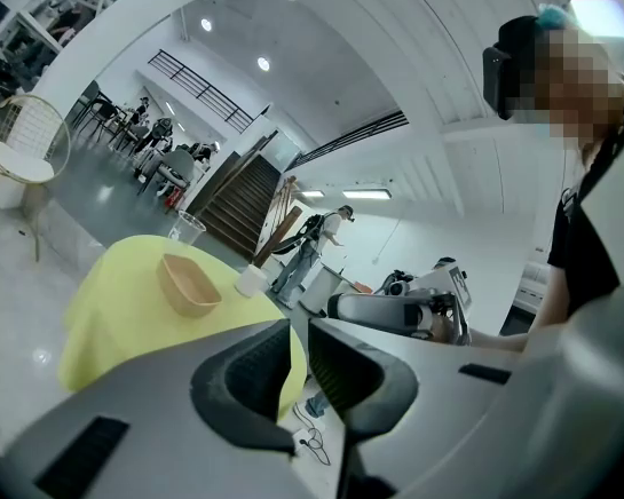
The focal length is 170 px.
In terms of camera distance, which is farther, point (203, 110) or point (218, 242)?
point (203, 110)

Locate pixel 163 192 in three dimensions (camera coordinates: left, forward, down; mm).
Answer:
(2251, 2007, -837)

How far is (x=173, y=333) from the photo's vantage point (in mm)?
224

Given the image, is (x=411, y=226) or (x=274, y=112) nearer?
(x=411, y=226)

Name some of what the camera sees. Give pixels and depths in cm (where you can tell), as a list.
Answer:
- yellow cloth (116, 299)
- staircase (247, 202): 365.7 cm
- white wire chair (20, 161)

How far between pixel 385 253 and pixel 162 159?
3.37m

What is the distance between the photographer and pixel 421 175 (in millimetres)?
2188

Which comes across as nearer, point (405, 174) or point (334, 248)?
point (405, 174)

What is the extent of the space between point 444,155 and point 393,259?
159.3 centimetres

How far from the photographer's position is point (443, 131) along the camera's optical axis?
1.27 metres

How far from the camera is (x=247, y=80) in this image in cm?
451.2

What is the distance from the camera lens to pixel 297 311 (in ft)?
7.55

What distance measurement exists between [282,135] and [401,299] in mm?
7889

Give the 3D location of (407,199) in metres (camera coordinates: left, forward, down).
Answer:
(-1.740, 2.895, -0.880)

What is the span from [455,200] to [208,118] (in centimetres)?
709.1

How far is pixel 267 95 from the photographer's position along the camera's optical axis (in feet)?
16.96

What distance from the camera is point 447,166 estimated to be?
60.32 inches

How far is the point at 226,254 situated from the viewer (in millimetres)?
2306
